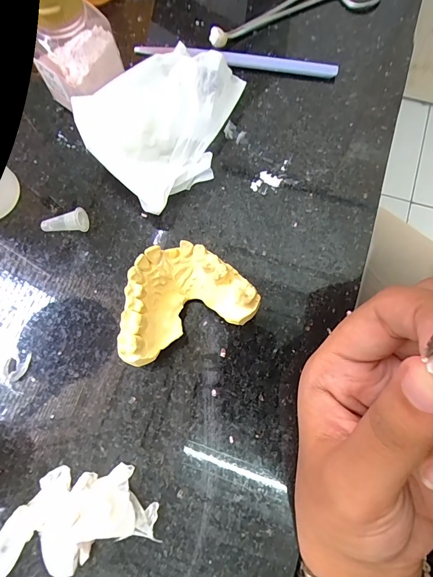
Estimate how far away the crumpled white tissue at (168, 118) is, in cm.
21.2
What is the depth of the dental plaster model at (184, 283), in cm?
17.9
